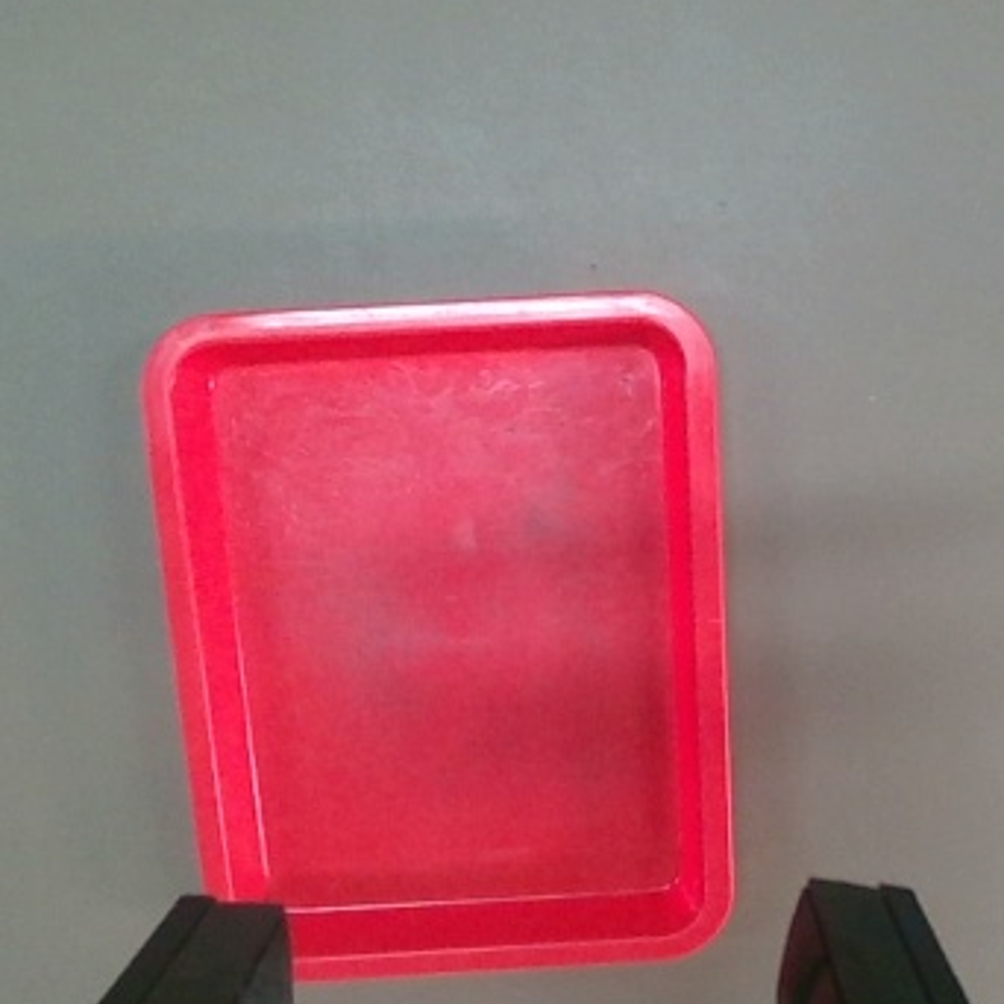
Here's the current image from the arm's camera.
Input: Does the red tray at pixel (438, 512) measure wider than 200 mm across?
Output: yep
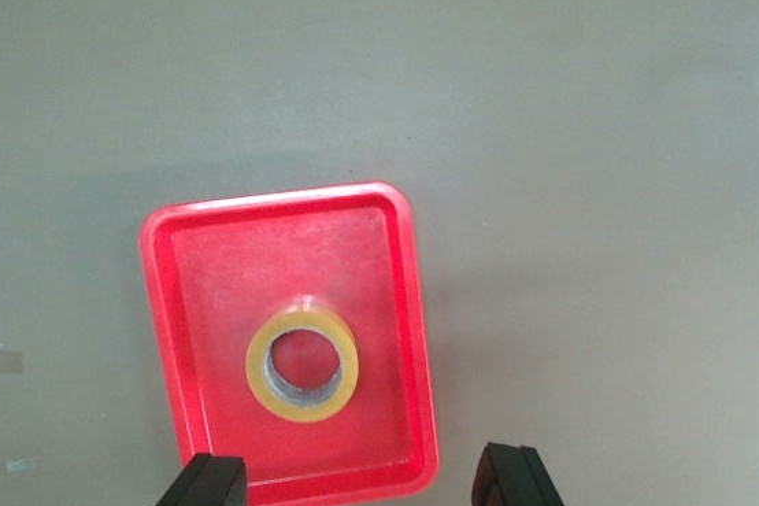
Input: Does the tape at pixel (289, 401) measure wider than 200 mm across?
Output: nope
